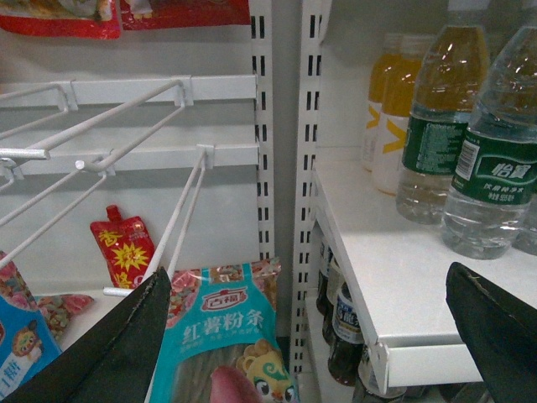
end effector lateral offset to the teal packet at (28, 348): 27 centimetres to the left.
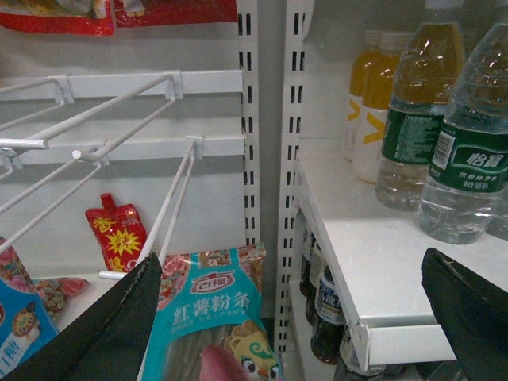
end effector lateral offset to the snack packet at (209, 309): 9 centimetres to the left.
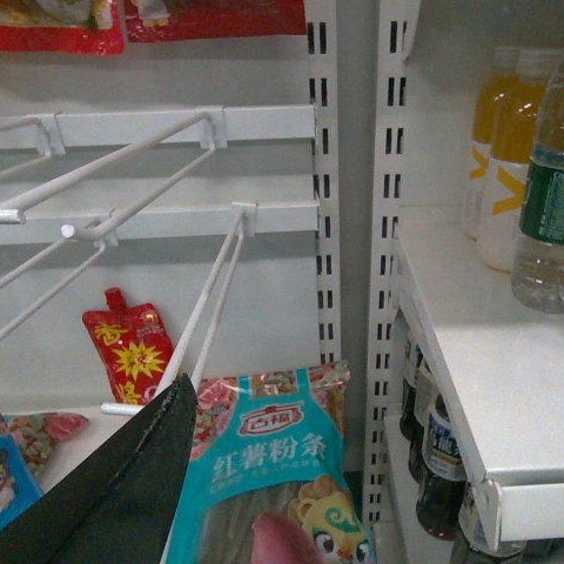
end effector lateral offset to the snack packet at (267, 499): 8 centimetres to the left.
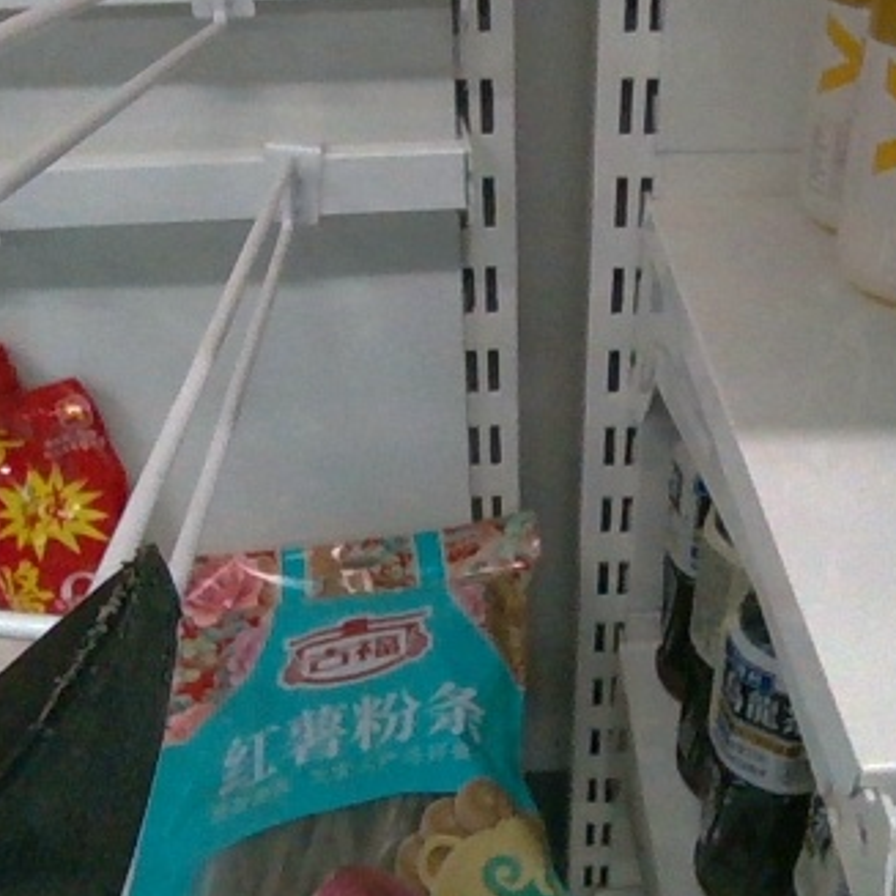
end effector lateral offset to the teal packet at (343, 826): 8 centimetres to the left.
